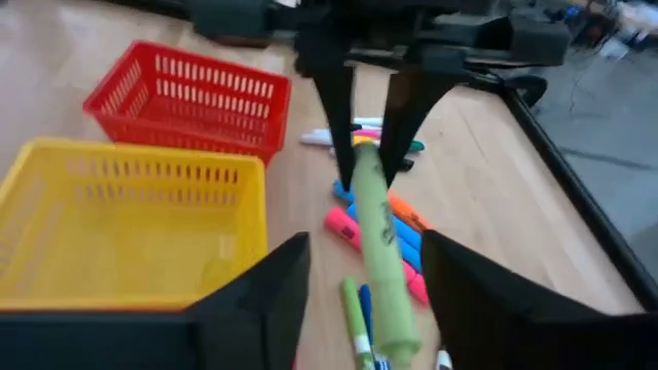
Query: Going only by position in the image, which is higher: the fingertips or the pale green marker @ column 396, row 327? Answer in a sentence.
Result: The fingertips are higher in the image.
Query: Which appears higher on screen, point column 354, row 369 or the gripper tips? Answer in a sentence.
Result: The gripper tips are higher in the photo.
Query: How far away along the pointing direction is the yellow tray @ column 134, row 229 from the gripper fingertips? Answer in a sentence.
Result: In the pointing direction, the distance still to close between the jaws and the yellow tray is 13 centimetres.
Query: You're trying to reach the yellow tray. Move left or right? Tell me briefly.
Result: The yellow tray lies to the gripper's left.
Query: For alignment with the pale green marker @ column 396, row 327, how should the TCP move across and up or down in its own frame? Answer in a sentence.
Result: The sideways and vertical offset from the gripper's axis to the pale green marker @ column 396, row 327 is 1 centimetre right and 4 centimetres down.
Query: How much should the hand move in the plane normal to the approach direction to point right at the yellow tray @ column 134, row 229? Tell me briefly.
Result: It's 16 centimetres left and 6 centimetres down.
